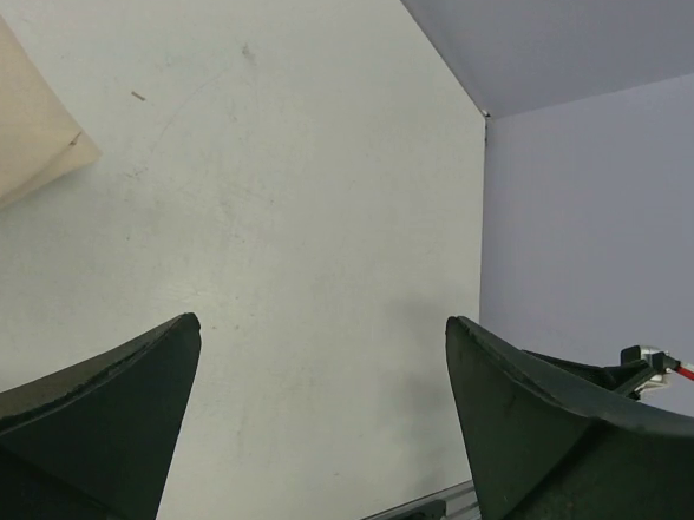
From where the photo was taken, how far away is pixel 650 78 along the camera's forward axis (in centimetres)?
85.4

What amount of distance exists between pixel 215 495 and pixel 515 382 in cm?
34.0

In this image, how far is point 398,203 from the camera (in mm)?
608

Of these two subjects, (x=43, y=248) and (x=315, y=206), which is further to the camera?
(x=315, y=206)

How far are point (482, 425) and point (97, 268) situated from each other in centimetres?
26.5

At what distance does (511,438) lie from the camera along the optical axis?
9.4 centimetres

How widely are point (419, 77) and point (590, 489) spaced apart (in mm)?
687

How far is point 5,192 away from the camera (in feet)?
0.82

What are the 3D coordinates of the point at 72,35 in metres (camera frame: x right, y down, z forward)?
(-0.170, -0.139, 0.285)

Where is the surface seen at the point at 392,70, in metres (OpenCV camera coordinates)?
(0.059, -0.249, 0.613)

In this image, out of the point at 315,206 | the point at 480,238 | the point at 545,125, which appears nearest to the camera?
the point at 315,206

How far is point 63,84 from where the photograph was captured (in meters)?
0.28

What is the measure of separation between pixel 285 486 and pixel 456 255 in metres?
0.47

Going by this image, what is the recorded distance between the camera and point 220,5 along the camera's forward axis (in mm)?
381

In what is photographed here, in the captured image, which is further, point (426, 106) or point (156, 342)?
point (426, 106)

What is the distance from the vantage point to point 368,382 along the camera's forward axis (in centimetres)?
53.9

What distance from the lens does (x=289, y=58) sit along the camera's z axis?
449mm
